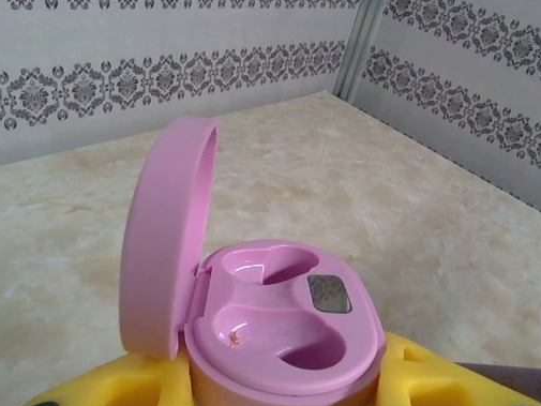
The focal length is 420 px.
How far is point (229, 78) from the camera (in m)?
0.702
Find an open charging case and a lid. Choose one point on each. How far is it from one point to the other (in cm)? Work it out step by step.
Open charging case: at (283, 321), depth: about 8.7 cm
Lid: at (166, 235), depth: about 6.0 cm
Difference in the image plane: about 2.6 cm
Depth difference = 8.7 - 6.0 = 2.7 cm
Distance = sqrt(difference in the image plane^2 + depth difference^2) = sqrt(2.6^2 + 2.7^2) = 3.7 cm
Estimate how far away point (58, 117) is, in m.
0.525
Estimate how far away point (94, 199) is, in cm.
47.9
